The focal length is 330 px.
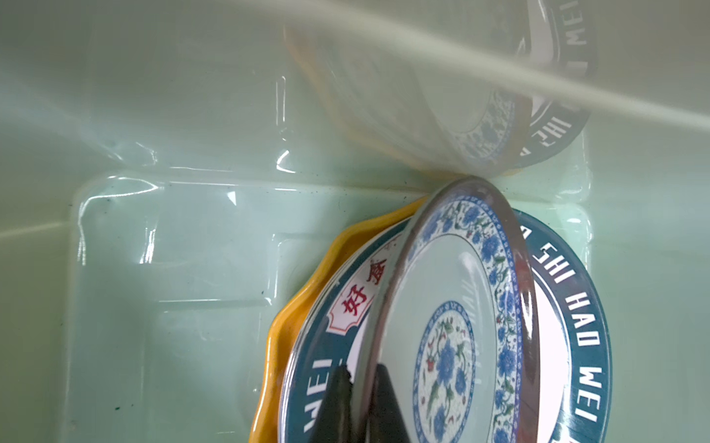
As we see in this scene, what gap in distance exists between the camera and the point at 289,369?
0.142 meters

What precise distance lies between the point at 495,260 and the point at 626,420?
0.505 ft

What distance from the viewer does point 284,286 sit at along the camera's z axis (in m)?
0.174

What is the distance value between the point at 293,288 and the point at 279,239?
25mm

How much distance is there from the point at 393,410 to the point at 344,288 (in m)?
0.068

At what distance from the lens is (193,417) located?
16.8 centimetres

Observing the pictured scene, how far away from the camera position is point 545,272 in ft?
0.579

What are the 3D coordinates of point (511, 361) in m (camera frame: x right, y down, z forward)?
(0.080, 0.066, 0.173)

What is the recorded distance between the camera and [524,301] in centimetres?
17.3

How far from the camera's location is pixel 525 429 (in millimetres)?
177

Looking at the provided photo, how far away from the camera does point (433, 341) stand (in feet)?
0.484

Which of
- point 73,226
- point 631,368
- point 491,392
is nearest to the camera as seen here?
point 73,226

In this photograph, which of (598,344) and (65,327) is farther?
(598,344)

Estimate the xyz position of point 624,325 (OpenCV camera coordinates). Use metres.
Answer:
(0.175, 0.062, 0.218)

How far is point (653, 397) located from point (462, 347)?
14.3 centimetres

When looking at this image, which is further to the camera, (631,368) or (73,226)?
(631,368)

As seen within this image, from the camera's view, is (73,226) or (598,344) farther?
(598,344)

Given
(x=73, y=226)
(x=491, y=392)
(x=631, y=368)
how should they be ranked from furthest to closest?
1. (x=631, y=368)
2. (x=491, y=392)
3. (x=73, y=226)

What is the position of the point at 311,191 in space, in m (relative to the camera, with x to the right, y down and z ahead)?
(-0.023, -0.016, 0.173)

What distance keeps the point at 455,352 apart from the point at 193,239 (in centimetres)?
13.3

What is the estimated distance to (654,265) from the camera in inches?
7.95

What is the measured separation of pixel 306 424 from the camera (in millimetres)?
142

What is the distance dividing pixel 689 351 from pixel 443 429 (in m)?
0.152
